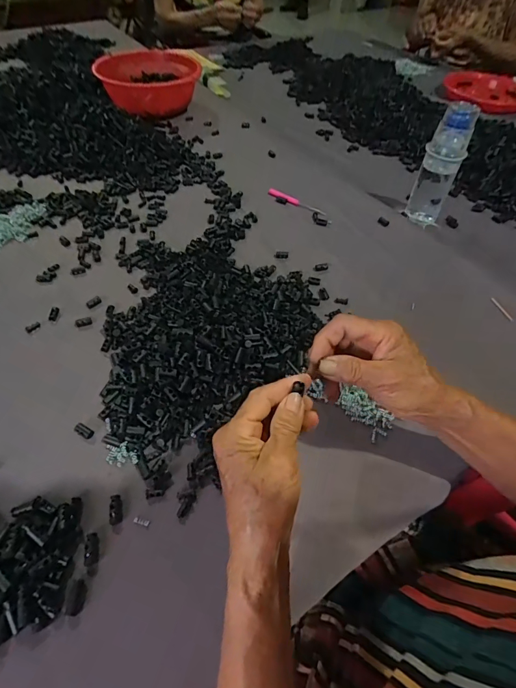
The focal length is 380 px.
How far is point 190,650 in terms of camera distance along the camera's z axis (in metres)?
0.291

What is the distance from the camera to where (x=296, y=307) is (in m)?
0.507

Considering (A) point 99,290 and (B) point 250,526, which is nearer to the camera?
(B) point 250,526

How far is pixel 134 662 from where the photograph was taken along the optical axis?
0.933 ft

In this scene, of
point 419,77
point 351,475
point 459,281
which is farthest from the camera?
point 419,77

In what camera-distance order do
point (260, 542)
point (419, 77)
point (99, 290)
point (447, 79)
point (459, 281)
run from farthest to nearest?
point (419, 77), point (447, 79), point (459, 281), point (99, 290), point (260, 542)

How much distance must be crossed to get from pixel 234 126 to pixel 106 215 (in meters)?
0.426

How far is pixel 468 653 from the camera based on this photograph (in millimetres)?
241

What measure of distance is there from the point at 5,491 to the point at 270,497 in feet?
0.882

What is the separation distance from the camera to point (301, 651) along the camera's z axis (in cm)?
36.8

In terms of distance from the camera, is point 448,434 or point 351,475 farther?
point 351,475

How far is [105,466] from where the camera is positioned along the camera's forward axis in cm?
37.1

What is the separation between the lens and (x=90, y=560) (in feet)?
1.046

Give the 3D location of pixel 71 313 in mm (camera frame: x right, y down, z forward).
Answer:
(-240, -39, 491)

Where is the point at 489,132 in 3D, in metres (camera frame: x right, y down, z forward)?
(0.513, -0.470, 0.846)

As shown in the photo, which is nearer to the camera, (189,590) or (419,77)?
(189,590)

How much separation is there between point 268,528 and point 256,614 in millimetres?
47

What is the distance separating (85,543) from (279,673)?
0.622 ft

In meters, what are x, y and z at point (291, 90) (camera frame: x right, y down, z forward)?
(0.097, -0.731, 1.100)

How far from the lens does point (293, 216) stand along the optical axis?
0.662m

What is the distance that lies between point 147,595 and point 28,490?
14.7 cm

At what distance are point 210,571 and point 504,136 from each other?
3.137 ft

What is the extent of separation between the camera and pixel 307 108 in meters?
1.038
